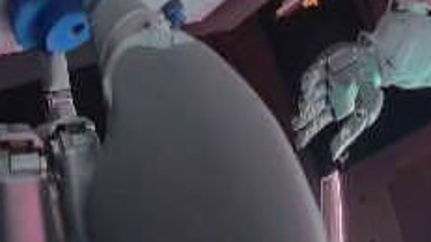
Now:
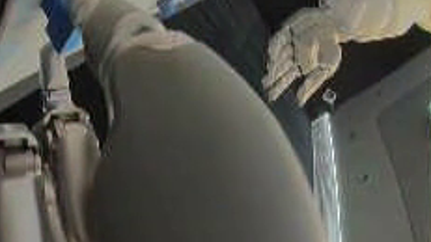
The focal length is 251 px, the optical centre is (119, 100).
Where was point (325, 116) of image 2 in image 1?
[335, 174]
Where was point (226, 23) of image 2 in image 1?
[243, 64]
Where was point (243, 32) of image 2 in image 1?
[259, 77]
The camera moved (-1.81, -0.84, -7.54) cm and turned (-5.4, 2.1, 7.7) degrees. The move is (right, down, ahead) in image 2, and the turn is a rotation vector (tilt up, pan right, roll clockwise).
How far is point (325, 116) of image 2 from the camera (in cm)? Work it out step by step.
In image 1: (335, 174)
Lens distortion: too large to triangulate
Depth by eye ≈ 223.1 cm
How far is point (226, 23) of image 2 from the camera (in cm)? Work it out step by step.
In image 1: (243, 64)
Lens distortion: too large to triangulate
Depth by eye ≈ 162.1 cm
